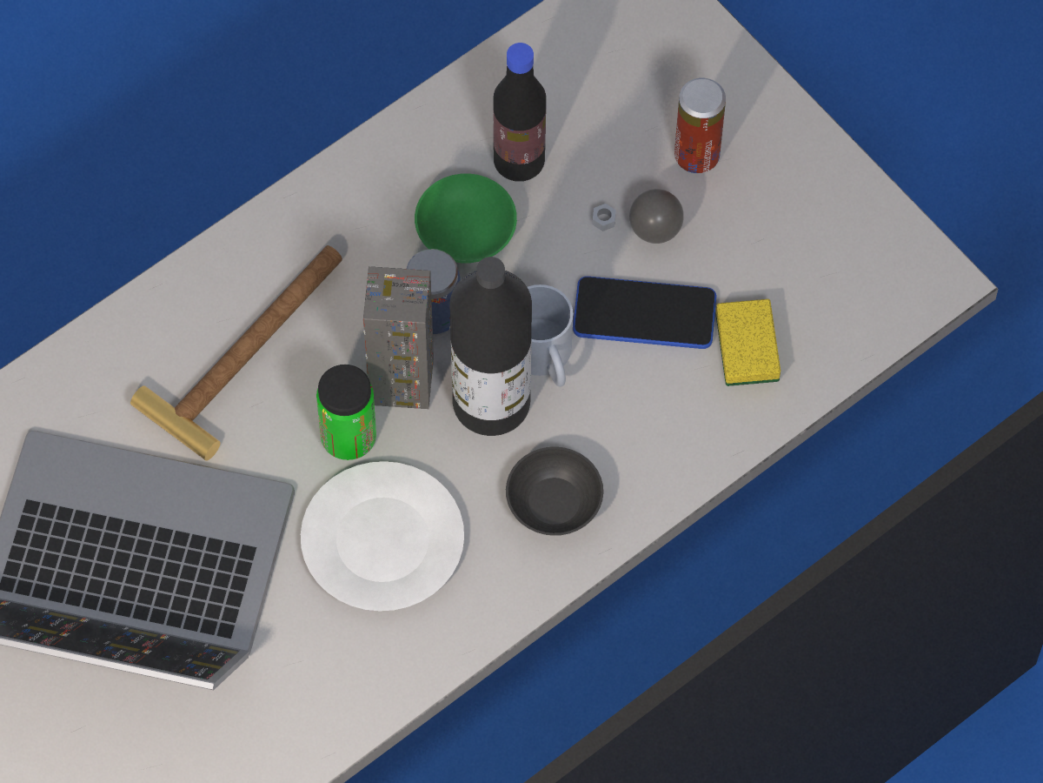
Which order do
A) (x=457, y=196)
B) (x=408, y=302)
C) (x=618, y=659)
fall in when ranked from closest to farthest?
(x=408, y=302), (x=457, y=196), (x=618, y=659)

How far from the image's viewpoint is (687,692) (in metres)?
3.78

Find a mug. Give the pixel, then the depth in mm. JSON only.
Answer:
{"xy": [550, 332], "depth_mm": 4137}

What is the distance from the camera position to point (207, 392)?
13.383 ft

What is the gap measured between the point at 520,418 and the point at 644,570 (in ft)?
2.67

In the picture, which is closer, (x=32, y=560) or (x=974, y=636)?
(x=32, y=560)

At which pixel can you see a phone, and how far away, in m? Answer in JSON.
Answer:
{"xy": [644, 312], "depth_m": 4.144}

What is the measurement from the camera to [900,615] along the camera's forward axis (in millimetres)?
4130

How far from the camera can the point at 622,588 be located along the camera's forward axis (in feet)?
15.86

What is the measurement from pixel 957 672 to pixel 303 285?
99.4 centimetres

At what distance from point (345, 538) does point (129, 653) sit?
1.032 feet

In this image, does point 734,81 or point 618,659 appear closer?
point 734,81

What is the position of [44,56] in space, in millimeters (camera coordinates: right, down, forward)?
(-680, -477, 5197)

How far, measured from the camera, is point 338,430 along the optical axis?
4.00 meters

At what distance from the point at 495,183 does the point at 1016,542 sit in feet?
2.41

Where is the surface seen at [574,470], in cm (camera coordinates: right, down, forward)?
(5.9, 8.7, 404.9)

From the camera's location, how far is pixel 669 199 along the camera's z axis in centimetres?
415.2

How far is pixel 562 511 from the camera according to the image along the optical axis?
13.245 ft

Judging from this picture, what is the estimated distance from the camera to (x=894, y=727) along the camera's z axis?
4521 millimetres
